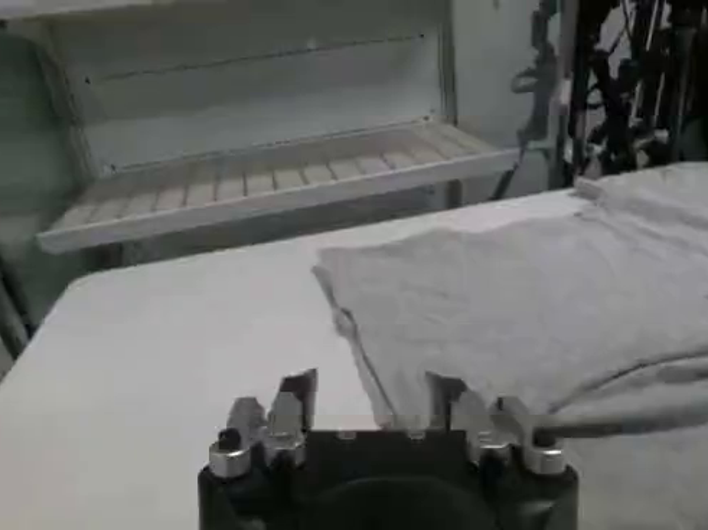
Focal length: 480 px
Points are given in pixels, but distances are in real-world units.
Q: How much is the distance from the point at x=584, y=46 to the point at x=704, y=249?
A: ~81.1 cm
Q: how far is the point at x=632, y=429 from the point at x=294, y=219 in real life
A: I get 106.5 cm.
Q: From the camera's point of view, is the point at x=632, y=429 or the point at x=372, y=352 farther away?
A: the point at x=372, y=352
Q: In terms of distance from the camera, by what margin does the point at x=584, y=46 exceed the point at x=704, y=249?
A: Estimated 63.4 cm.
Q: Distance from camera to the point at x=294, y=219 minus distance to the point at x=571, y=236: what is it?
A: It's 79.3 cm deeper.
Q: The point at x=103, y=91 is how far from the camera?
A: Maybe 106.3 cm.
